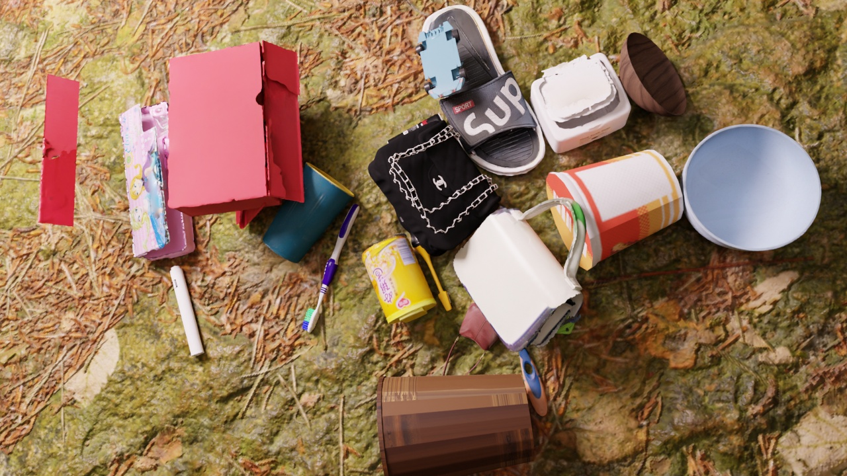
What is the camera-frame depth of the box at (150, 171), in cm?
87.5
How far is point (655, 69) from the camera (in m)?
0.746
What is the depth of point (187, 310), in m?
0.851
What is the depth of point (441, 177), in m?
0.699
